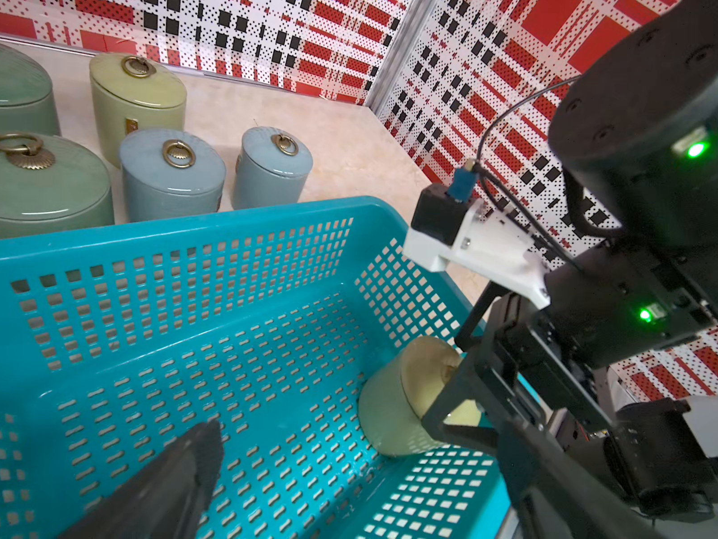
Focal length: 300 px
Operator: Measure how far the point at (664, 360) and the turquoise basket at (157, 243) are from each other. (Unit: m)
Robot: 0.770 m
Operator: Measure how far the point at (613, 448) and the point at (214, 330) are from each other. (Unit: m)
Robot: 0.415 m
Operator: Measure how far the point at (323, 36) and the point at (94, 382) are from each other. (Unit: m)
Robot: 0.691 m
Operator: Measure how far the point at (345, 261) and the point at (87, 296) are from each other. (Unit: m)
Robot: 0.236 m
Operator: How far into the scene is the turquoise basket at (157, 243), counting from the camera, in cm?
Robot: 19.5 cm
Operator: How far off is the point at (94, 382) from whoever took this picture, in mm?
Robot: 221 mm
